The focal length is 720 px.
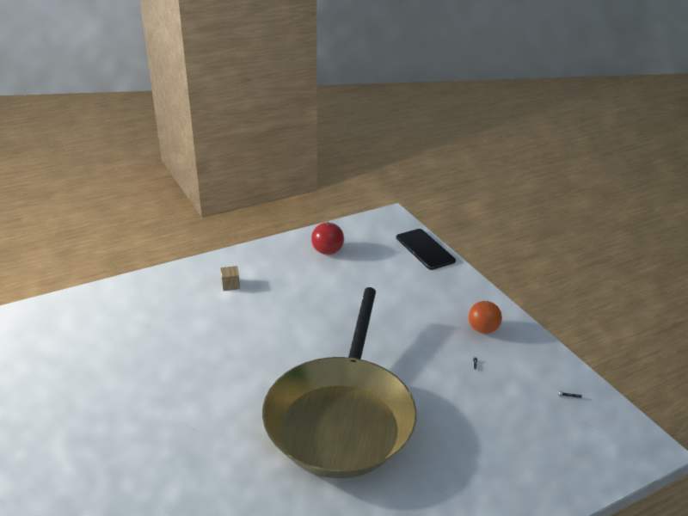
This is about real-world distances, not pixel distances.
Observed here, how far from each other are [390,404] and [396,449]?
115 millimetres

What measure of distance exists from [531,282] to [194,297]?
152.0cm

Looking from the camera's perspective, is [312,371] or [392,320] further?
[392,320]

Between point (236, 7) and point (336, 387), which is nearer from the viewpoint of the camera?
point (336, 387)

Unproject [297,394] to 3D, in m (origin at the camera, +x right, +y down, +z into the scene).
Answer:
(-0.076, 0.226, 1.187)

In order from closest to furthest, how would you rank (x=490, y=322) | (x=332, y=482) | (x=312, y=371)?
(x=332, y=482)
(x=312, y=371)
(x=490, y=322)

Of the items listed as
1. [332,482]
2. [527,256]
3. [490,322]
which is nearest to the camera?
[332,482]

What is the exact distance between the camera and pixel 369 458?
108.5 cm

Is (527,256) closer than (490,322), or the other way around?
(490,322)

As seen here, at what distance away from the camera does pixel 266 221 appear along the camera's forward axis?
2.893 meters

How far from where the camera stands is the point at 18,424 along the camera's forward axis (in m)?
1.133

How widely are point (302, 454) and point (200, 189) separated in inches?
74.96

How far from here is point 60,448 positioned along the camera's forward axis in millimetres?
1095

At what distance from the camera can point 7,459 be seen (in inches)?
42.33

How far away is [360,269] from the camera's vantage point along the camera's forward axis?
4.931ft

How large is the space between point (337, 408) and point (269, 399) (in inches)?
4.53

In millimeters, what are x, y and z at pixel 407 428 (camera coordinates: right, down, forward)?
(98, 263, 1104)

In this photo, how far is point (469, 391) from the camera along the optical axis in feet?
3.978

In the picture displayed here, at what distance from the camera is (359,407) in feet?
3.847

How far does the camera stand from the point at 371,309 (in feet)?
4.248

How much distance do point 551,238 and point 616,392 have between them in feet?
5.505

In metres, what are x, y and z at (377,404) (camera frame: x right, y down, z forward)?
(0.055, 0.241, 1.178)

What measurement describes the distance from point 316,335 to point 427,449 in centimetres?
32.1
